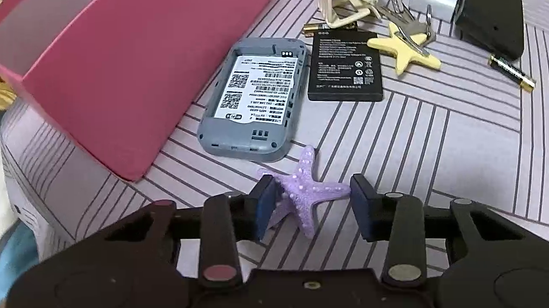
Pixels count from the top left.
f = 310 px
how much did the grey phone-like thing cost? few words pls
Can't tell from the photo.
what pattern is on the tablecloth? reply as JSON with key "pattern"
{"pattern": "stripes"}
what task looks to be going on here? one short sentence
The gripper is picking up or placing a purple starfish-shaped object on a cluttered table.
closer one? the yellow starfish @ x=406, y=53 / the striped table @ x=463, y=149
the striped table
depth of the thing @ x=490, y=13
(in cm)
22 cm
